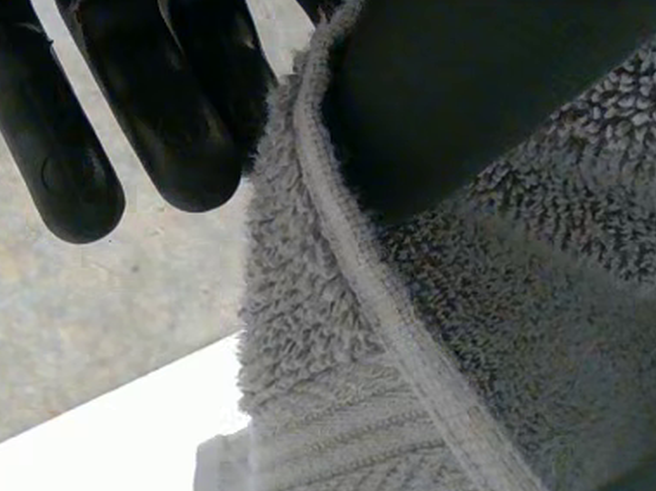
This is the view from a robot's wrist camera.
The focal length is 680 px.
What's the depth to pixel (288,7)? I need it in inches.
26 inches.
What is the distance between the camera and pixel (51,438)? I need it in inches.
23 inches.
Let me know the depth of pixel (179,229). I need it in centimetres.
65 centimetres.
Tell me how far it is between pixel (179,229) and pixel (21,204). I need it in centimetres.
15 centimetres.
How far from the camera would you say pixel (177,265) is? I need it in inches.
26 inches.
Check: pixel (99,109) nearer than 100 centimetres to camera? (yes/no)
Yes.
